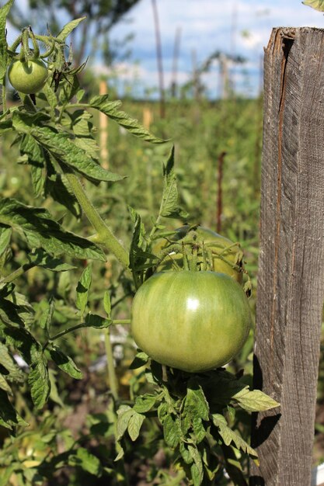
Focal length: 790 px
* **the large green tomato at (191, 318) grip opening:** 8.4 cm
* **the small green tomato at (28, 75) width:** 2.8 cm
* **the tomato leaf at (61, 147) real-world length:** 8.4 cm
